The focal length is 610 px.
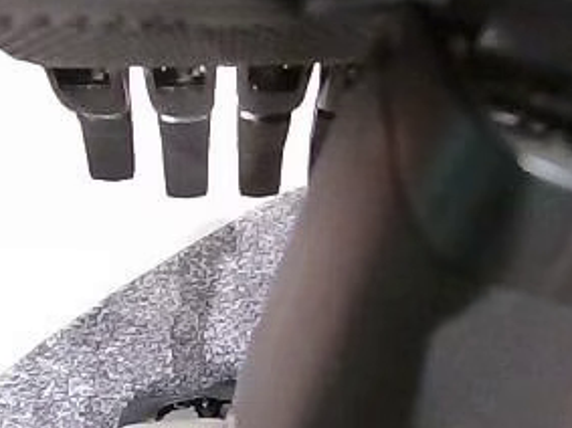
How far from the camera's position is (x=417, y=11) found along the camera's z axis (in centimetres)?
6.1

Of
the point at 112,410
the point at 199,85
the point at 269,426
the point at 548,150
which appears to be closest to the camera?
the point at 548,150

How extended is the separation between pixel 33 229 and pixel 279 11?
597mm

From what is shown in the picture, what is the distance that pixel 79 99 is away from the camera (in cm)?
12.8

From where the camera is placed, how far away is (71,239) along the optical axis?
0.605 metres

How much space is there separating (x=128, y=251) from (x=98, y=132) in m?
0.487

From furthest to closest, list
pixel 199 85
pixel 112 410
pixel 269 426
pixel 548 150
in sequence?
pixel 112 410, pixel 199 85, pixel 269 426, pixel 548 150

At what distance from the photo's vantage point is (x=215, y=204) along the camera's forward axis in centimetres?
63.8

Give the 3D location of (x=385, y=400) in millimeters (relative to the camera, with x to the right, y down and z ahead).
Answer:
(10, 19, 65)

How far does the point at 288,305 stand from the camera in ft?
0.247

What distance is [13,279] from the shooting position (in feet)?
1.924

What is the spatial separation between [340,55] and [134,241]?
563mm

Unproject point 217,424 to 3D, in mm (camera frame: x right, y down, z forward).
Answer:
(-54, 163, 474)

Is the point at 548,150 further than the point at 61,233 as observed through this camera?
No

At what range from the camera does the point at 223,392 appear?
569 mm

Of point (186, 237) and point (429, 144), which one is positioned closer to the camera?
point (429, 144)

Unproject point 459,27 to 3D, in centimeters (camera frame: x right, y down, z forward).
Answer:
(1.6, -1.7, 5.8)

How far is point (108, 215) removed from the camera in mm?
617

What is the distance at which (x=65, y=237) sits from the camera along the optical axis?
0.605 metres

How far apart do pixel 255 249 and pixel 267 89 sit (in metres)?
0.507

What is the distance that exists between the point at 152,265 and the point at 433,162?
0.578m

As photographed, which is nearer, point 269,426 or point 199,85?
point 269,426
